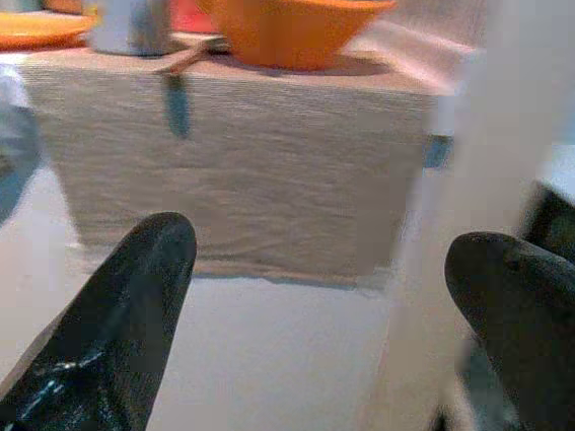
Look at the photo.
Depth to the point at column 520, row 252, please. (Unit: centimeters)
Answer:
8.0
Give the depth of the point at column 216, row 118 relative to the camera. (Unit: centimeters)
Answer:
34.0
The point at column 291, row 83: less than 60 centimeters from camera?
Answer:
yep
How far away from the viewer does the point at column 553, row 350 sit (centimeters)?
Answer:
6.8
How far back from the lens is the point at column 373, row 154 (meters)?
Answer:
0.358
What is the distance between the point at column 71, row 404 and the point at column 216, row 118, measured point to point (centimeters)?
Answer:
30.6
